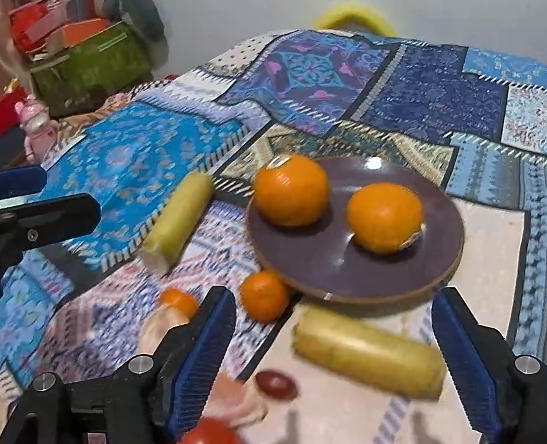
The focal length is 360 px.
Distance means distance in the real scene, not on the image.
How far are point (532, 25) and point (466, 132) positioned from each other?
1.018 meters

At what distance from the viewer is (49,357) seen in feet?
0.768

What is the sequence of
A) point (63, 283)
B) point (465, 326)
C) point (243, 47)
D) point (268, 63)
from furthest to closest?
point (243, 47) > point (268, 63) > point (63, 283) > point (465, 326)

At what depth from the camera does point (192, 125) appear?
0.458 meters

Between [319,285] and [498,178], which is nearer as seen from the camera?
[319,285]

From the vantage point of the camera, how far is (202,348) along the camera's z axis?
85 mm

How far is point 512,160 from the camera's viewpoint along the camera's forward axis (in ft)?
1.205

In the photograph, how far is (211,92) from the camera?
53.0 centimetres

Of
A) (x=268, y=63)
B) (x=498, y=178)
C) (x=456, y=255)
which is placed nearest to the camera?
(x=456, y=255)

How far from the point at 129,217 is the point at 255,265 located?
0.159 meters

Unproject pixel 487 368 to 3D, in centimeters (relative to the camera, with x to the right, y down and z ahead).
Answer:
(4.8, 3.5, 6.7)

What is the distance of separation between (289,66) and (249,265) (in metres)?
0.359

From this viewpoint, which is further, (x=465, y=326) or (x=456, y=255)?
(x=456, y=255)

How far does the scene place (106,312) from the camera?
285mm

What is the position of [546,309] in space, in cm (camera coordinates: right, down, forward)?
(21.5, 7.5, 22.0)

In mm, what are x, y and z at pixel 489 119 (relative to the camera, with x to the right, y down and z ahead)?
(297, -144, 417)

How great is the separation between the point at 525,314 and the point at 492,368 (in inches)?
8.55

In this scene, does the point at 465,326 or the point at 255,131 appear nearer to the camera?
the point at 465,326

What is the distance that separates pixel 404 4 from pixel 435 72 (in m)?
0.811

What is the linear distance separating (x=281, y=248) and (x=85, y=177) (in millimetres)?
268

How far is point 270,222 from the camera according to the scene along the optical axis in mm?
320

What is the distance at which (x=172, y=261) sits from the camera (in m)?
0.311

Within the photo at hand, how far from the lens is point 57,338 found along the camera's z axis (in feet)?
0.804
